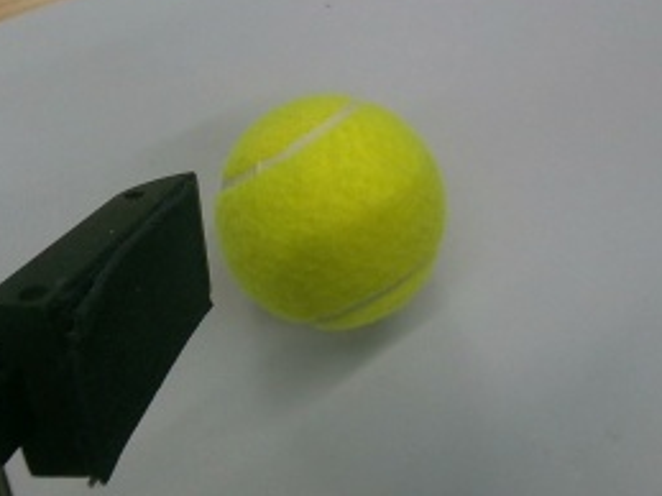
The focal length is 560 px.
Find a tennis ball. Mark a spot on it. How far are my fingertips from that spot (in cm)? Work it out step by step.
Where the fingertips would meet: pixel (451, 199), depth ≈ 11.2 cm
Tennis ball: pixel (331, 210), depth ≈ 13.2 cm
Forward = object depth - fingertip depth = 13.2 - 11.2 = 2.0 cm
Right of the fingertips ≈ -2.7 cm
Down from the fingertips ≈ 0.3 cm
Total distance = √(forward² + right² + down²) = √(2.0² + (-2.7)² + 0.3²) = 3.4 cm
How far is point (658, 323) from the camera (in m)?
0.210
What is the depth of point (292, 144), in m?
0.138
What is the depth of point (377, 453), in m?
0.171
